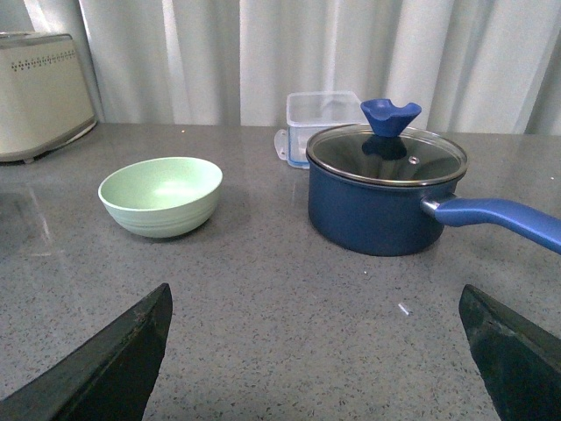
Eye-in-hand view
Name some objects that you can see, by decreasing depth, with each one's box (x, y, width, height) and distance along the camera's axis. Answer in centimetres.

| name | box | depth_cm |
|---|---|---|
| clear plastic container | [275, 91, 92, 77] | 72.2 |
| beige toaster | [0, 32, 96, 130] | 60.6 |
| light green bowl | [98, 157, 125, 81] | 45.1 |
| blue pot with lid | [306, 99, 255, 157] | 31.7 |

